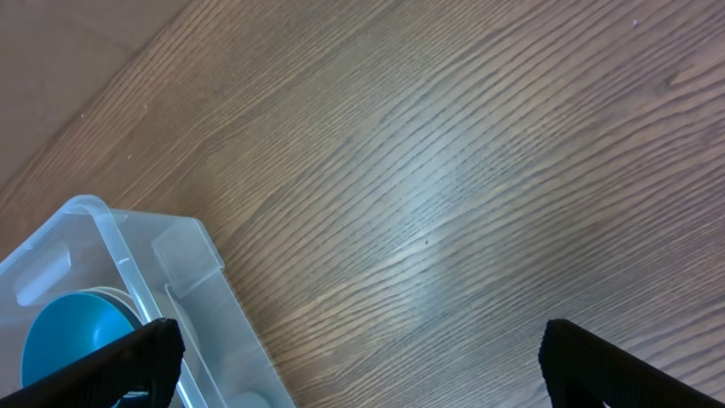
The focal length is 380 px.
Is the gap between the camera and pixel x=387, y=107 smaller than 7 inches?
no

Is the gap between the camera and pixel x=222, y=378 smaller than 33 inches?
yes

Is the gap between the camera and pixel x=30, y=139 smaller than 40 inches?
yes

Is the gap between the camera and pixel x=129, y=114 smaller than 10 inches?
no

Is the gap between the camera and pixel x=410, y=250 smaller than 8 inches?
no

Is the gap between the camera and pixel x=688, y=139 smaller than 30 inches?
yes

